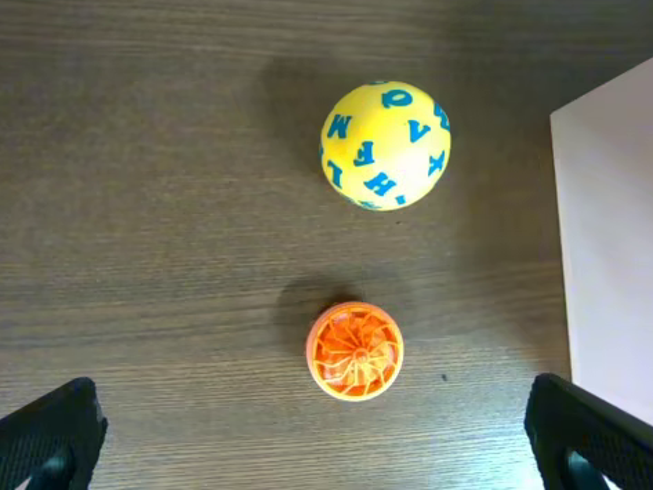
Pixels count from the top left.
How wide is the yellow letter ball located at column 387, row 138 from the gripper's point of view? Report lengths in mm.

about 60 millimetres

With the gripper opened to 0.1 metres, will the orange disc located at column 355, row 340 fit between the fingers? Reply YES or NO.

YES

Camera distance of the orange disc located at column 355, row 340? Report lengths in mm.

about 233 millimetres

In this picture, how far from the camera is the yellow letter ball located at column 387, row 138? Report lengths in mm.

about 204 millimetres

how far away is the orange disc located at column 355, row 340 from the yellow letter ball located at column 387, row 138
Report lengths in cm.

about 10.3 centimetres

